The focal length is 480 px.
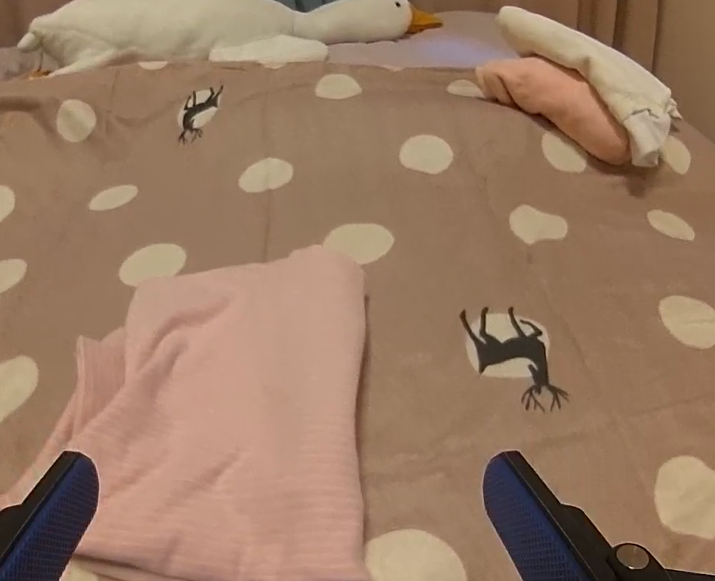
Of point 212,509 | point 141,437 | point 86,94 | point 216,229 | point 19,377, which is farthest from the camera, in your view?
point 86,94

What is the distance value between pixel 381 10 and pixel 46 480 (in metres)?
1.098

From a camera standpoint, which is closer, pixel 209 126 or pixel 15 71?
pixel 209 126

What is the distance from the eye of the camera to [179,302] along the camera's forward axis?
32.3cm

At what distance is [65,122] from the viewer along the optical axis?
0.589 metres

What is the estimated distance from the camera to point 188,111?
2.074ft

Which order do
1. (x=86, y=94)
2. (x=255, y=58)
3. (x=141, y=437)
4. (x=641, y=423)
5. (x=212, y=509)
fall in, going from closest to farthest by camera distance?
1. (x=212, y=509)
2. (x=141, y=437)
3. (x=641, y=423)
4. (x=86, y=94)
5. (x=255, y=58)

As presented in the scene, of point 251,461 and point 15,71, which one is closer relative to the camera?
point 251,461

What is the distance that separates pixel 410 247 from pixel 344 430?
0.248m

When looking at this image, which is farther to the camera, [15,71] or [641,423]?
[15,71]

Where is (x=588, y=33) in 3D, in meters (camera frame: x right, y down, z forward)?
(0.751, -0.810, 1.239)

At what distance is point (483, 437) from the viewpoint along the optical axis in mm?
287

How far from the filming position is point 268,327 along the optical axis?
313mm

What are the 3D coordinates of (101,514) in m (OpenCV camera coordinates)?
(-0.125, 0.111, 0.195)

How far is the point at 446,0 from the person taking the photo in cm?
119.1

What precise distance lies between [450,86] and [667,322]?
0.475 metres

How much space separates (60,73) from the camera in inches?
24.60

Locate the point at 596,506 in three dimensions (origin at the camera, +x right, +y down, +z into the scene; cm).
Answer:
(14.7, 12.5, 24.2)

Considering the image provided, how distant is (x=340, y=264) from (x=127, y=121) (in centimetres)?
48.3

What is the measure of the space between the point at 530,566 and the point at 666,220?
1.844ft

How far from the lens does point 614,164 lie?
0.570 m

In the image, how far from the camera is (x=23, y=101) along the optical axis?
575 mm

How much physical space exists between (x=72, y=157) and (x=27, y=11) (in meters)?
1.151
